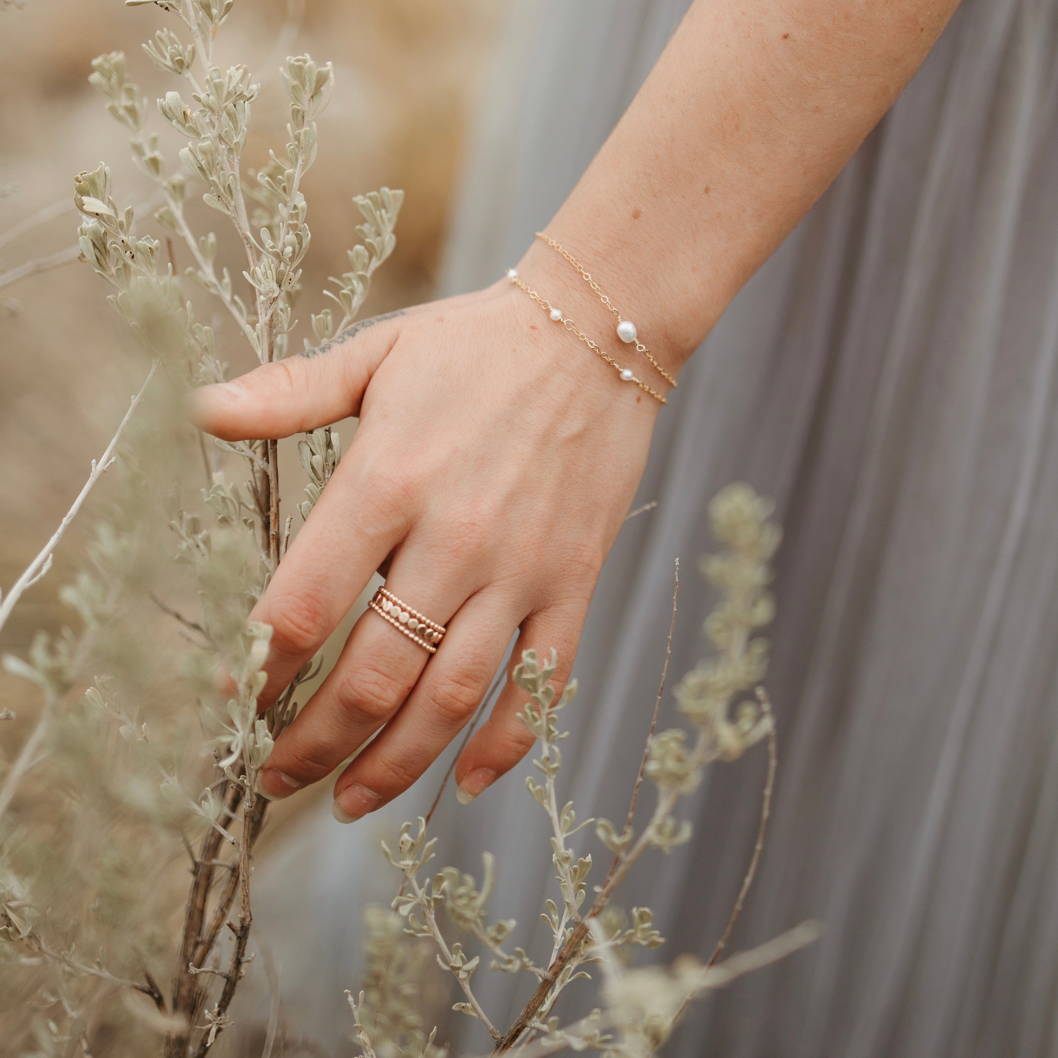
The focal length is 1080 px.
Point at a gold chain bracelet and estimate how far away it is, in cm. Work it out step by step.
Position in the image: (580, 334)
Edges: (505, 271), (664, 404)
Size in pixels = √((664 - 505)² + (404 - 271)²) = 207 px
True size ≈ 5.9 cm
Depth = focal length × true size / size in pixels = 1080 × 5.9 / 207 = 30.8 cm
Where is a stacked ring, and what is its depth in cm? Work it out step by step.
Position in the image: (407, 619)
Edges: (374, 596), (439, 643)
Size in pixels = √((439 - 374)² + (643 - 596)²) = 80 px
True size ≈ 2.0 cm
Depth = focal length × true size / size in pixels = 1080 × 2.0 / 80 = 27.0 cm
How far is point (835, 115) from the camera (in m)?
0.294
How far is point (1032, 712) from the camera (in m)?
0.387
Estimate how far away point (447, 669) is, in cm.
27.9
